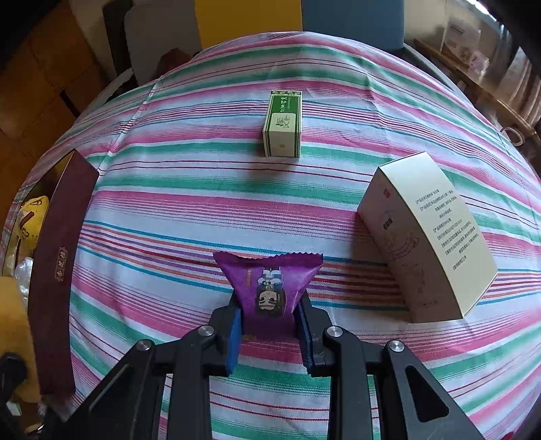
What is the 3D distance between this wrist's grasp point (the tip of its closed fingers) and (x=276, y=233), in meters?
0.04

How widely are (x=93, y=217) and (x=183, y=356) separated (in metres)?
0.20

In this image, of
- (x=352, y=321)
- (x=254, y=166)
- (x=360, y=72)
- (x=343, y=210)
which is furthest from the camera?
(x=360, y=72)

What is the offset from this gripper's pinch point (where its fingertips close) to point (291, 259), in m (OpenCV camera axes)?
(0.010, -0.025, -0.024)

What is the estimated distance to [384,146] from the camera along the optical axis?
0.17 metres

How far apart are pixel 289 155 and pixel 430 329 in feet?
0.59

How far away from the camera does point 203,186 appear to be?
16.8 cm

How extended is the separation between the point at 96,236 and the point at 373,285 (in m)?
0.25

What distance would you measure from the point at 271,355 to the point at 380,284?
85 mm

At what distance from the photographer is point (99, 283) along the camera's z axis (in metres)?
0.14

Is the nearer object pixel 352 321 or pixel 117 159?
pixel 352 321

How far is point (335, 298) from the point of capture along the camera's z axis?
0.12 meters

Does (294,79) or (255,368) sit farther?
(294,79)

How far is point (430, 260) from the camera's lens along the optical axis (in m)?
0.09

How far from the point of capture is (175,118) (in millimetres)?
216

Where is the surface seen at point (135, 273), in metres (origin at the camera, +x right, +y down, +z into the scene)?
(-0.108, 0.029, 0.141)

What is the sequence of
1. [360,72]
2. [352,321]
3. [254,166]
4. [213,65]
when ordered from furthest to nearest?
1. [213,65]
2. [360,72]
3. [254,166]
4. [352,321]

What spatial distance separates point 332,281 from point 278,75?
25.5 cm

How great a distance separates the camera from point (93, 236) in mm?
158

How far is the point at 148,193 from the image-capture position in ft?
0.56

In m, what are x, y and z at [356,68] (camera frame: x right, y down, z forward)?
(0.118, -0.226, 0.192)

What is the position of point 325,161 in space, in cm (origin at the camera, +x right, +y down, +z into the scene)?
(4.9, -6.5, 16.7)

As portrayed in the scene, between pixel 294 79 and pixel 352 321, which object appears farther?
pixel 294 79

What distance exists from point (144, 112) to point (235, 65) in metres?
0.16

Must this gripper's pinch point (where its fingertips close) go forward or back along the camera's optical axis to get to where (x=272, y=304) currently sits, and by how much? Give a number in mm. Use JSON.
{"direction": "back", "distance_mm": 35}

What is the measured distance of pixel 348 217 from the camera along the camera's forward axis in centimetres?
14.6

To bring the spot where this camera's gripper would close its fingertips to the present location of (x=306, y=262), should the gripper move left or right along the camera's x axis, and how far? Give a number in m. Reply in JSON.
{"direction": "right", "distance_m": 0.018}
